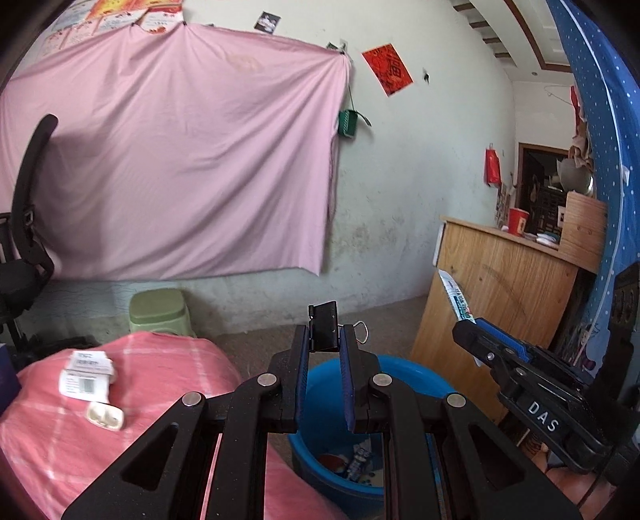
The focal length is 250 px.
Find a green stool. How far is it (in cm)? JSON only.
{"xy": [158, 310], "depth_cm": 70.0}
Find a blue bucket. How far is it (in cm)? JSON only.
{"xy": [420, 372], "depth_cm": 36.6}
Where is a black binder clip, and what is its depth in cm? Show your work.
Location: (323, 326)
Edges: (309, 327), (338, 326)
Size in pixels = √((338 - 309)² + (327 - 326)²) = 29 px
Actual size ≈ 1.5 cm
Distance from the camera = focal length × actual size / size in pixels = 250 × 1.5 / 29 = 12.9 cm
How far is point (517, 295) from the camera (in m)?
0.423
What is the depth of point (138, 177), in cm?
66.8
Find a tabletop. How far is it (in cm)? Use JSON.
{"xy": [160, 380], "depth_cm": 22.1}
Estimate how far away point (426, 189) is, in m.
1.475
